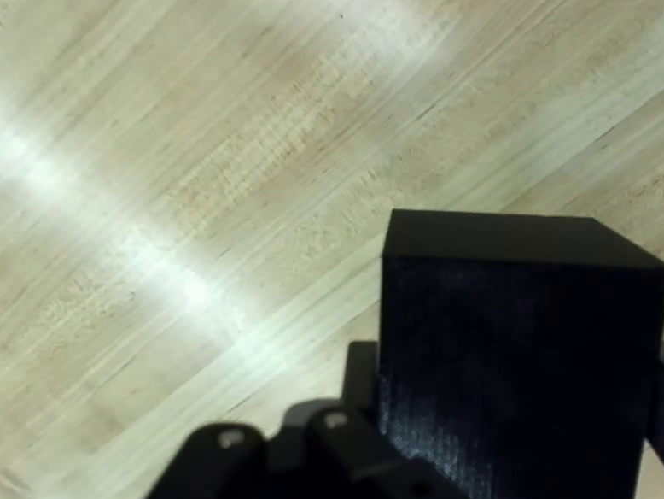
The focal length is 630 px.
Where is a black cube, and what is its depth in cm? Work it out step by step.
Pixel: (524, 340)
Edges: (378, 352), (653, 370)
Apparent size = √((653 − 378)² + (370 − 352)²) = 276 px
True size ≈ 6.4 cm
Distance from the camera = focal length × true size ÷ apparent size = 630 × 6.4 ÷ 276 = 14.6 cm
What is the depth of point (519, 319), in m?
0.143
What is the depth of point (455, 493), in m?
0.092
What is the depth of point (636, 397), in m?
0.147
